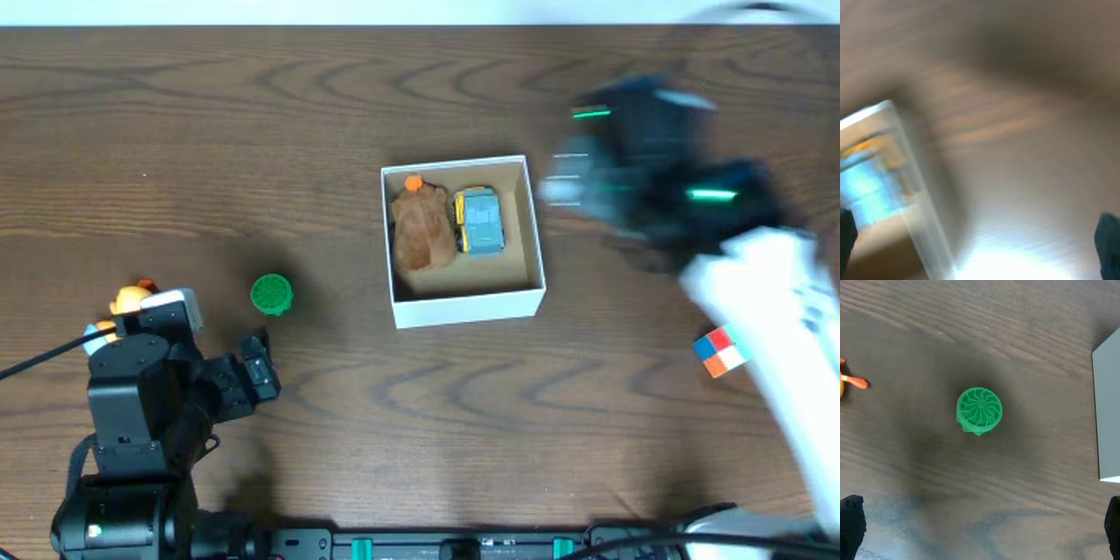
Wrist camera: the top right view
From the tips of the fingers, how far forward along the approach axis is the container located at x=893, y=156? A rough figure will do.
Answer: Looks like 20 centimetres.
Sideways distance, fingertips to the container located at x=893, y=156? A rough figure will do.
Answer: Roughly 10 centimetres left.
